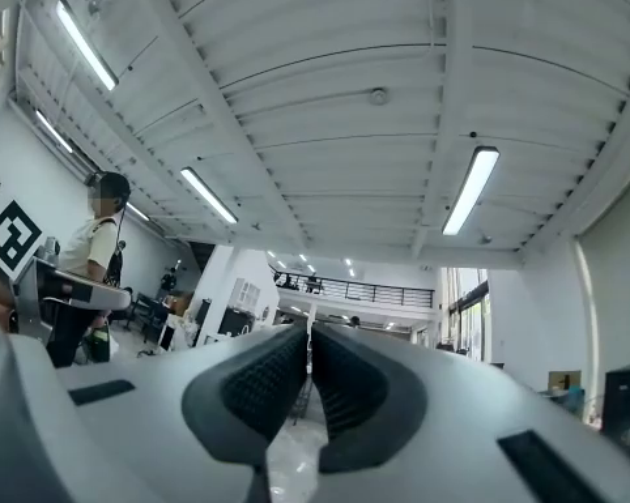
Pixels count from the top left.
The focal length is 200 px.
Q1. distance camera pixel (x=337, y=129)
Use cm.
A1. It's 158 cm away.

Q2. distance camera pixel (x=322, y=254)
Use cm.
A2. It's 371 cm away.

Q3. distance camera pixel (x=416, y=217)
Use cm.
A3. It's 247 cm away.

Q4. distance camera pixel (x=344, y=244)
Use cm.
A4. It's 363 cm away.

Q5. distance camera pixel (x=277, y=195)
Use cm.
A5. It's 258 cm away.

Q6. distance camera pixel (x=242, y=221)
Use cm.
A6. It's 377 cm away.

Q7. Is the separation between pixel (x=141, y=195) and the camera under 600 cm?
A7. Yes.

